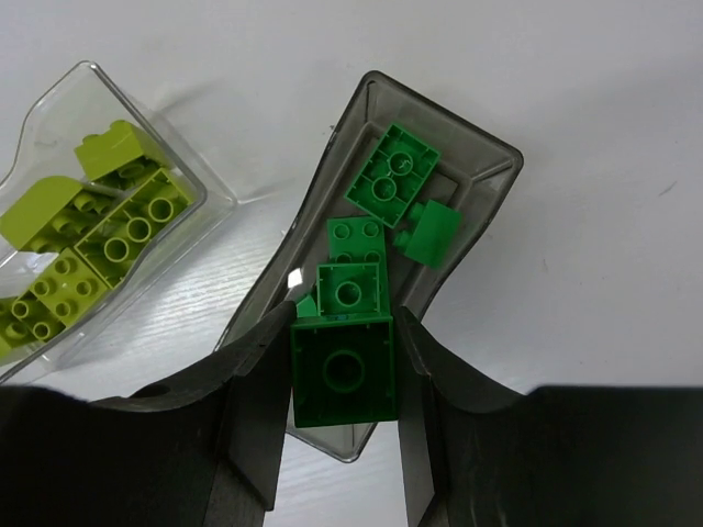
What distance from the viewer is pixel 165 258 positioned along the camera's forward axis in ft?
0.81

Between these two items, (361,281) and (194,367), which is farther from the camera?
(361,281)

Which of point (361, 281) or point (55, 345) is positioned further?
point (55, 345)

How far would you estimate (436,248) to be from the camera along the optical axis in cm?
21.7

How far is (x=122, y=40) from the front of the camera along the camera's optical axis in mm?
245

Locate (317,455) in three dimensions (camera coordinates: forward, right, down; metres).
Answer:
(0.257, -0.026, 0.117)

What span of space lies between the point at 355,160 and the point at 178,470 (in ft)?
0.69

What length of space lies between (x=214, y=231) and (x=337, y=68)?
118mm

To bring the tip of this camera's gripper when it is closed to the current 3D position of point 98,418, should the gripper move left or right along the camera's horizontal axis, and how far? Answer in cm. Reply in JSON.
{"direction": "left", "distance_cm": 2.0}

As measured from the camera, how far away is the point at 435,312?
254mm

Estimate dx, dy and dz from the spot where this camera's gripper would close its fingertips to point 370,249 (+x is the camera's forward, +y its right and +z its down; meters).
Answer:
(0.085, 0.011, -0.025)

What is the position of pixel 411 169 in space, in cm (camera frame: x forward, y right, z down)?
(22.7, 2.6, -4.8)

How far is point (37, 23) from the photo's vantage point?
243 millimetres

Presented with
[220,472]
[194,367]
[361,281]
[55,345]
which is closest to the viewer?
[220,472]

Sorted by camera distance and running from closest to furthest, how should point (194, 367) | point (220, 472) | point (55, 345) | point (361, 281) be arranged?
point (220, 472), point (194, 367), point (361, 281), point (55, 345)

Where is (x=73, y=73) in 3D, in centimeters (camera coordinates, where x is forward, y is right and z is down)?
(24.4, -16.5, -10.7)

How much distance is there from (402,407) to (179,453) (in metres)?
0.06

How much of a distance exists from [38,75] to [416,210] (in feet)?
0.75

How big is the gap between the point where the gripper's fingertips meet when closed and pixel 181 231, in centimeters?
11.9

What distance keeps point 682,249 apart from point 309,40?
0.25 metres

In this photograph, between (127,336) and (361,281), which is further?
(127,336)

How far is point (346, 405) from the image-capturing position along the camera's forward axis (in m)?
0.13

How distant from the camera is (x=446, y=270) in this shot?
0.679ft

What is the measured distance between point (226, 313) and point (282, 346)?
0.15 metres

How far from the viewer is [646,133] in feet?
0.83

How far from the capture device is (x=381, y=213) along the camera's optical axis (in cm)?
22.8

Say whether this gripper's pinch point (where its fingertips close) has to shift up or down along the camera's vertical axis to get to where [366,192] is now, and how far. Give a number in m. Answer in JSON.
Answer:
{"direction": "up", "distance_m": 0.055}
